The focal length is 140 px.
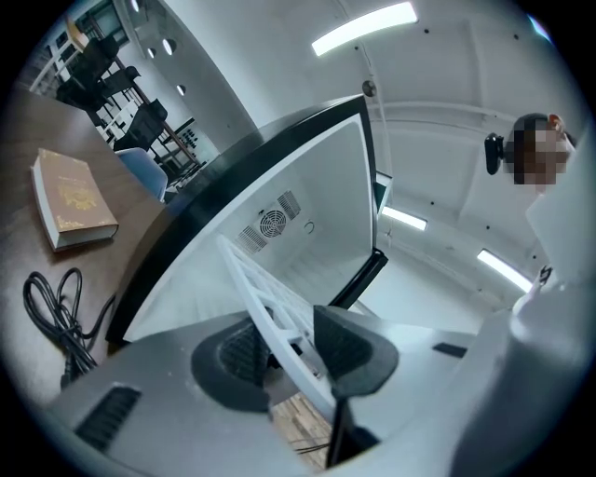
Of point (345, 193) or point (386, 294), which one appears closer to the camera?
point (345, 193)

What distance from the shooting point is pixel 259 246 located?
0.402 meters

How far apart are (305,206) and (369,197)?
221 mm

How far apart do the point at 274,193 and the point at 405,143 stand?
2316 mm

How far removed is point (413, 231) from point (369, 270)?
115.97 inches

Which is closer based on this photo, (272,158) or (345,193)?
(272,158)

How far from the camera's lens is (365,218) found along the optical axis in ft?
0.988

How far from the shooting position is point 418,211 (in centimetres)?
214.2

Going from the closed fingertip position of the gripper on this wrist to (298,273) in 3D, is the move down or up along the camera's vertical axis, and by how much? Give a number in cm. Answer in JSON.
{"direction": "down", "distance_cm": 6.8}

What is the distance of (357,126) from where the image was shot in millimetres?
153

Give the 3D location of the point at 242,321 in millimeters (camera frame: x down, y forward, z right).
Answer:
(48, 70, -31)

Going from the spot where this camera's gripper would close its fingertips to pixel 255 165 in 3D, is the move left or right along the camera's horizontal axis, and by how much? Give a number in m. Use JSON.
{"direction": "left", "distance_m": 0.044}

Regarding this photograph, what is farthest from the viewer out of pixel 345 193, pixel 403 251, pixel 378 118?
pixel 403 251

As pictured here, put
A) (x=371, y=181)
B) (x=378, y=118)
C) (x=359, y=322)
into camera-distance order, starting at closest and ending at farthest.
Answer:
(x=359, y=322), (x=371, y=181), (x=378, y=118)

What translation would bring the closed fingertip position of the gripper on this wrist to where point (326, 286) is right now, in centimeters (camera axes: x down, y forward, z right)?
(9.3, 29.3, 7.7)

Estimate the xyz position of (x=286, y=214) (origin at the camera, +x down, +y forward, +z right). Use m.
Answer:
(-0.067, 0.408, -0.034)

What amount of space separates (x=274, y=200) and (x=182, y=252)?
28.5 centimetres

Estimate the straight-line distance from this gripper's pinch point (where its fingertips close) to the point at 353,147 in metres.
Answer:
0.220

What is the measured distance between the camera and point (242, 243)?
36.5 cm

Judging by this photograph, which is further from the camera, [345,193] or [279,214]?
[279,214]

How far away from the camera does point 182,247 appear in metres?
0.101

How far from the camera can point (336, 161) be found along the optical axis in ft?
0.770

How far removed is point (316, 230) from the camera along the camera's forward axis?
0.516 m

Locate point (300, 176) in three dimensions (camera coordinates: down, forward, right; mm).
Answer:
(-166, 366, 7)

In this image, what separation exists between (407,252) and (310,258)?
3.453 m

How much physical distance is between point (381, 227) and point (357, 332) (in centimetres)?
363.0

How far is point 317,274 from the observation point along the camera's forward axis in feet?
1.433
